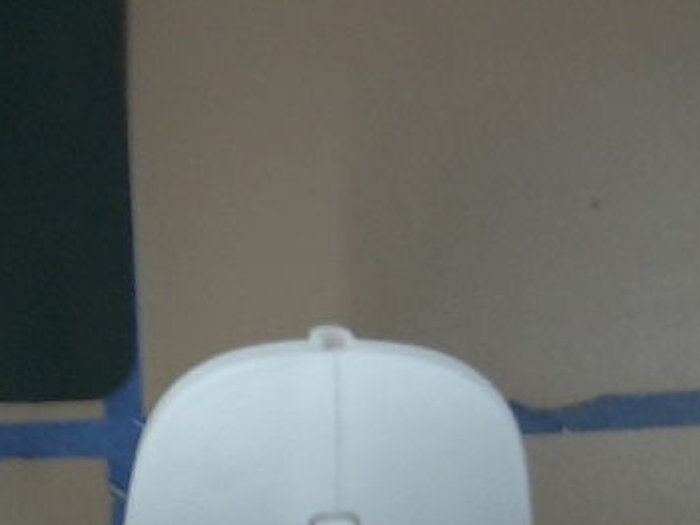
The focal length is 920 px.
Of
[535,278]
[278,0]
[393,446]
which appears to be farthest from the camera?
[535,278]

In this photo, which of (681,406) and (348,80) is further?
(681,406)

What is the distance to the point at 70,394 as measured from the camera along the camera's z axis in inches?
8.71

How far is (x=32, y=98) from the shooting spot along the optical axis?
206 millimetres

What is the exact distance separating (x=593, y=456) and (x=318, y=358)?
155 millimetres

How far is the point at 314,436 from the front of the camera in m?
0.124

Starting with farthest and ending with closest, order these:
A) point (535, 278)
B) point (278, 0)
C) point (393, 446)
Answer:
point (535, 278), point (278, 0), point (393, 446)

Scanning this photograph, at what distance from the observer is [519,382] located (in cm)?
24.7

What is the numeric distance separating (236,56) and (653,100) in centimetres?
10.4

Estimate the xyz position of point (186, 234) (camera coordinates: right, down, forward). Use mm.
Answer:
(-39, -7, 221)

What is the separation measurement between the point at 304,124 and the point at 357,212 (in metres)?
0.025

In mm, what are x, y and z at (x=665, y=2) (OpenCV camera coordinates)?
(75, -62, 236)

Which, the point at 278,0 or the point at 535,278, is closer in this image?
the point at 278,0

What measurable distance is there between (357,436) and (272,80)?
0.381ft

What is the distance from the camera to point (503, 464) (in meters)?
0.129

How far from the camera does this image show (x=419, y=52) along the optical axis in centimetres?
22.5

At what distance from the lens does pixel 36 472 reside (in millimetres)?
224

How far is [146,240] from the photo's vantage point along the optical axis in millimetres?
219

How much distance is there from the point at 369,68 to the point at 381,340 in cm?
6.7

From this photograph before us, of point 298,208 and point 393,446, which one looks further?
point 298,208

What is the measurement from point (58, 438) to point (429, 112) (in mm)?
122

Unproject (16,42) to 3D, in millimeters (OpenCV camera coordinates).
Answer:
(-74, -49, 203)

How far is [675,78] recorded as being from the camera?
0.787 feet
